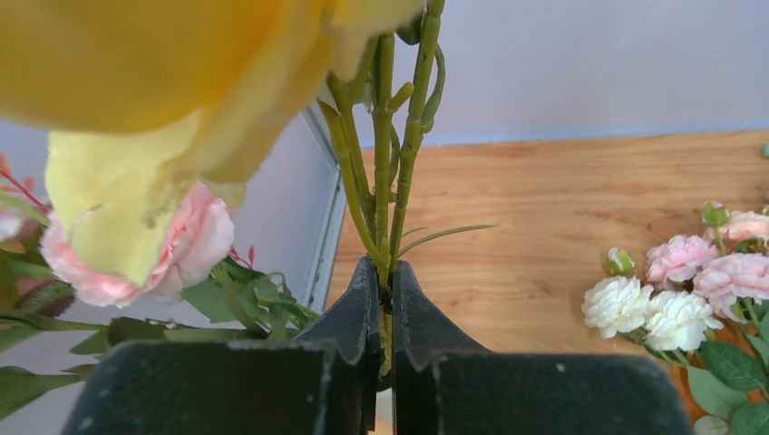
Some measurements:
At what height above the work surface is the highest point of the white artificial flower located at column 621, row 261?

2.8 cm

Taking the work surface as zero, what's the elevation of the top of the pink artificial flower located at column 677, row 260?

5.9 cm

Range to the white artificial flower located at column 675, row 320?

39.0 cm

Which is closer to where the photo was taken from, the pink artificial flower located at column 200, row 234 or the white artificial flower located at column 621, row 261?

the pink artificial flower

